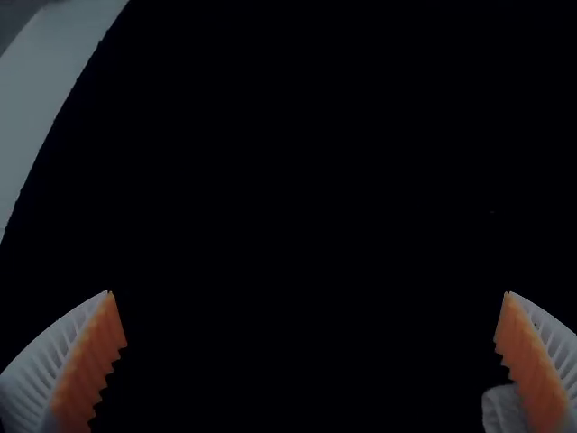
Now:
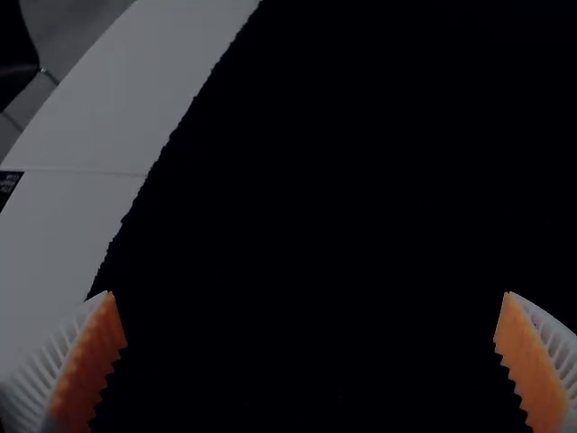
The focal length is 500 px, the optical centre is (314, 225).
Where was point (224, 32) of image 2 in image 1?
[73, 77]
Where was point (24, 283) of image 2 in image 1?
out of view
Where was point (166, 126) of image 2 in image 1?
[22, 180]
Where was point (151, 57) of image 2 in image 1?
[13, 111]
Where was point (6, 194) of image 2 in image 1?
out of view
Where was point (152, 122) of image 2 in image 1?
[12, 177]
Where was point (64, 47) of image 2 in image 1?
out of view
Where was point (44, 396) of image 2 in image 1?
on the gripper
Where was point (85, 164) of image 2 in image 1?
out of view
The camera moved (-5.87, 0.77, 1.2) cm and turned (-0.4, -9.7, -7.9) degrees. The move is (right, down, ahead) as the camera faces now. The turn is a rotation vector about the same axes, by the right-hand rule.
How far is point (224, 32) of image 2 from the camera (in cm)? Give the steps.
Same point in image 1: (73, 77)
Lens distortion: too large to triangulate
Depth by eye ≈ 44.6 cm
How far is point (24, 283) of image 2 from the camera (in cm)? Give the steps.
Same point in image 1: out of view, so can't triangulate
Depth by eye ≈ 28.6 cm
